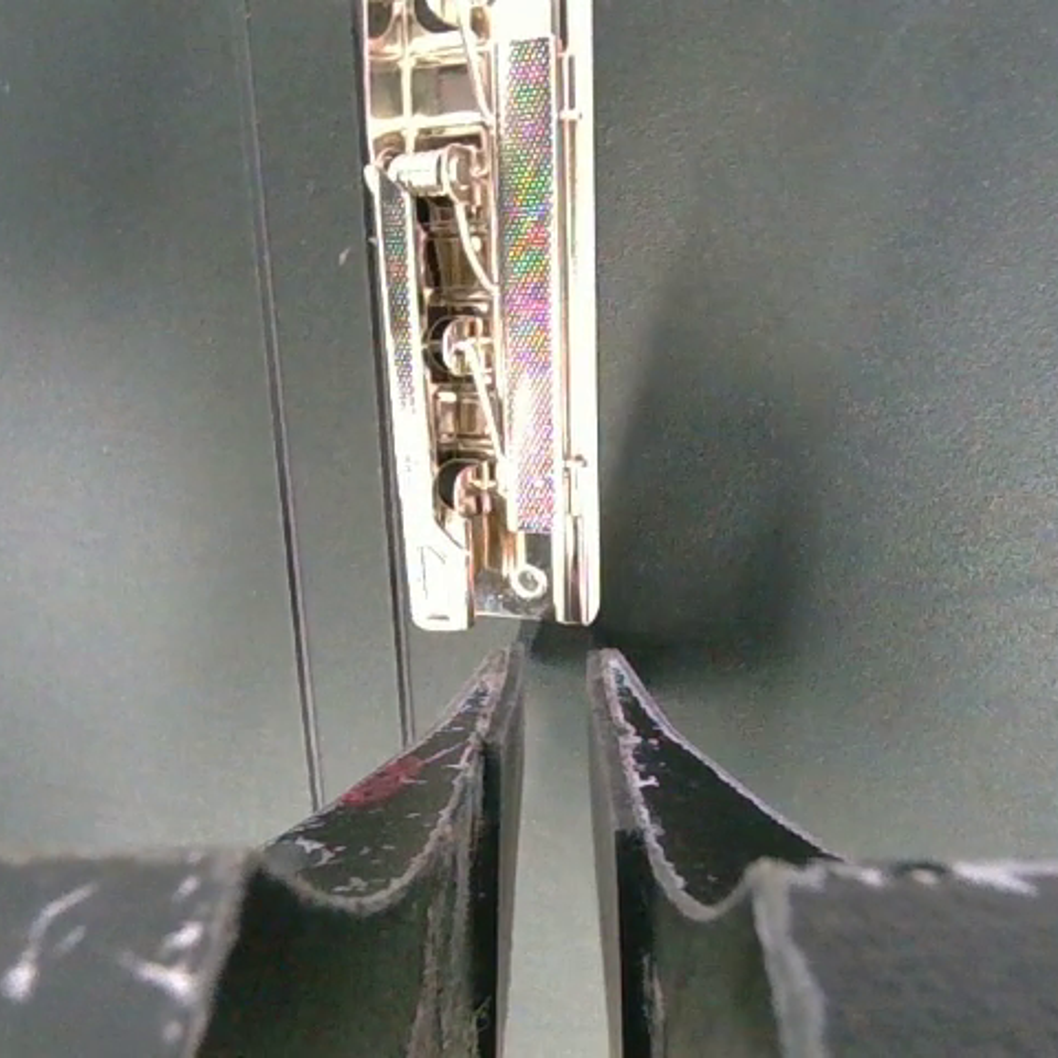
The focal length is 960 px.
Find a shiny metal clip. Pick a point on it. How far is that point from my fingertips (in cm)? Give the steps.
Where the fingertips would meet: at (555, 667), depth: about 14.9 cm
Shiny metal clip: at (472, 65), depth: about 13.0 cm
Ahead = object depth - fingertip depth = 13.0 - 14.9 = -1.9 cm
Right of the fingertips: about -1.1 cm
Down from the fingertips: about -8.5 cm
Total distance = sqrt(ahead^2 + right^2 + down^2) = sqrt((-1.9)^2 + (-1.1)^2 + (-8.5)^2) = 8.8 cm
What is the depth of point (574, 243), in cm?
13.6
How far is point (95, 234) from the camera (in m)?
0.159
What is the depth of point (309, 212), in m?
0.147
